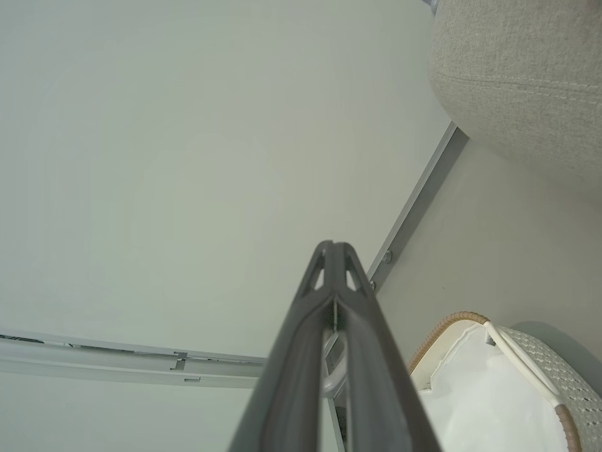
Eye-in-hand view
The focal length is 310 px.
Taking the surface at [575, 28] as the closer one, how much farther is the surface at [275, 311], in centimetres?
68.0 centimeters
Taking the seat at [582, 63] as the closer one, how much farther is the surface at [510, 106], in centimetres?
6.6 centimeters
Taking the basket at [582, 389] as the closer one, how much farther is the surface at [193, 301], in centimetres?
47.2 centimeters
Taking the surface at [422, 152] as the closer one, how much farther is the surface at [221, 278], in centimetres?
10.1 centimeters
